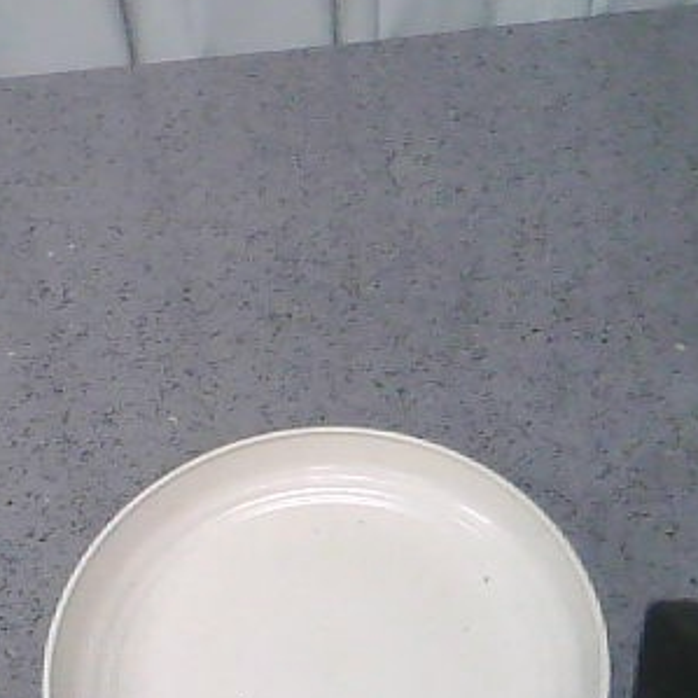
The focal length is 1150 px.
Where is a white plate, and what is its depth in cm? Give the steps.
Position in the image: (327, 668)
Edge pixels: (43, 682), (608, 682)
Apparent span = 608 - 43 = 565 px
Real span ~ 19.0 cm
Distance = focal length * real span / apparent span = 1150 * 19.0 / 565 = 38.7 cm
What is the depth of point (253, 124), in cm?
67.2
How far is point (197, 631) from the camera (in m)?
0.428
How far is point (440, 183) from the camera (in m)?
0.619
